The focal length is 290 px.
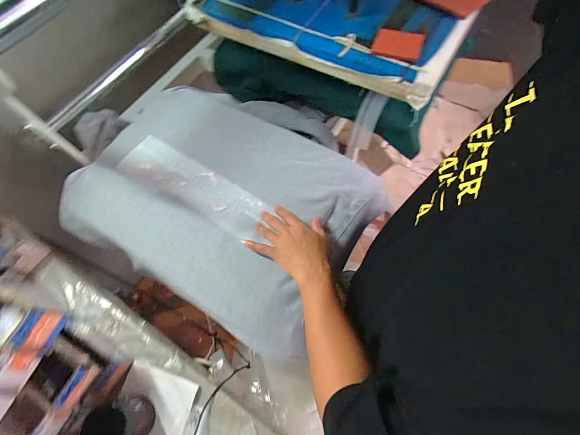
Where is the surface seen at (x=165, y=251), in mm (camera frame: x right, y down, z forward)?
(-241, 65, 551)

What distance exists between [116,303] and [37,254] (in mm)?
230

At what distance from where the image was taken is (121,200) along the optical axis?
60.2cm

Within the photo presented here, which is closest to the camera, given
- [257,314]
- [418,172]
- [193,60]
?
[257,314]

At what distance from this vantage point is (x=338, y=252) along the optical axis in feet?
1.801

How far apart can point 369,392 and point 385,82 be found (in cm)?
54.3

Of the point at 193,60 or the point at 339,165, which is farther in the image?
the point at 193,60

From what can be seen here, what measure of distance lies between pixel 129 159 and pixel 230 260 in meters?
0.356

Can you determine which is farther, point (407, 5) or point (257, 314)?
point (407, 5)

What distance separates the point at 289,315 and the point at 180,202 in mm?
323

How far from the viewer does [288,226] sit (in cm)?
51.5

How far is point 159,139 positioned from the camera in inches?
26.43

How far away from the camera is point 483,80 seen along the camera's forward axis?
1.743 metres

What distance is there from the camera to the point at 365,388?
1.013 ft

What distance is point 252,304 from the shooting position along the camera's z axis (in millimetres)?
503

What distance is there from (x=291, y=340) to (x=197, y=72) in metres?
0.954

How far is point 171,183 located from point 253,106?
29.4 cm

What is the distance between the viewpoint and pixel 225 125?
0.675 metres

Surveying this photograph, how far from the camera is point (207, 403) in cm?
55.6

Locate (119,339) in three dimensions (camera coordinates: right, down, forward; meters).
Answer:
(-0.365, 0.262, 0.611)

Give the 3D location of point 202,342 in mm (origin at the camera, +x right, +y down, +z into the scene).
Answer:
(-407, 583, 1328)

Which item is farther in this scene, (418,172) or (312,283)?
(418,172)

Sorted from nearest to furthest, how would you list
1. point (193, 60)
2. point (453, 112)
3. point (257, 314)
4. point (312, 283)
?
point (312, 283)
point (257, 314)
point (193, 60)
point (453, 112)
